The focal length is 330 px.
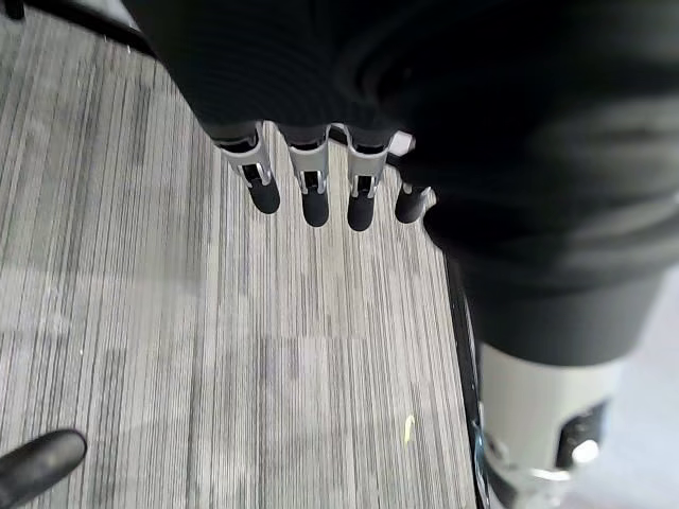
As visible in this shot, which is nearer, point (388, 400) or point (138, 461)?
point (138, 461)

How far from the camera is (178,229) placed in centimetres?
58.5

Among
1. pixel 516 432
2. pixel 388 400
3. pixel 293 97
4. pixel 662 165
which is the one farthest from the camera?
pixel 388 400

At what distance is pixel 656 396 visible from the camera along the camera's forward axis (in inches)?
26.08

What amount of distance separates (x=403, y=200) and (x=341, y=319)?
2.041 ft

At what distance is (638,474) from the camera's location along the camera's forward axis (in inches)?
26.09

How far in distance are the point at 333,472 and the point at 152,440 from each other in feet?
1.14

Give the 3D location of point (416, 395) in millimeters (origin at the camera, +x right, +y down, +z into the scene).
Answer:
(182, 308, 850)

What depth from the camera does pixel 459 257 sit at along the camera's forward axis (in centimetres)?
7.7

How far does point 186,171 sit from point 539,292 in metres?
0.67

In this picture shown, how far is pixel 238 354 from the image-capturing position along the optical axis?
60.0 centimetres

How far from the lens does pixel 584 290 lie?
6.7 centimetres

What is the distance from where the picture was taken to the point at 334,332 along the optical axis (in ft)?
2.43

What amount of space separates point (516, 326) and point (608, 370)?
2.6 centimetres

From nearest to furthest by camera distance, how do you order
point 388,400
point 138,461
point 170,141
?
point 138,461
point 170,141
point 388,400

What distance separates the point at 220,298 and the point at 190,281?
58 millimetres

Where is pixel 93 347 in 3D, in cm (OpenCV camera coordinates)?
(-35.9, 10.3, 47.7)

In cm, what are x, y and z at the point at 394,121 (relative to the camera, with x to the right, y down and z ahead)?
(1.0, -3.3, 7.1)

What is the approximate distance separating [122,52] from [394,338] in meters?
0.81

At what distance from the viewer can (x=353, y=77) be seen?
6.5 centimetres

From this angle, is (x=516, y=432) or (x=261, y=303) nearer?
(x=516, y=432)

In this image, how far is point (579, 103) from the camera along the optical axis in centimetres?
4.7
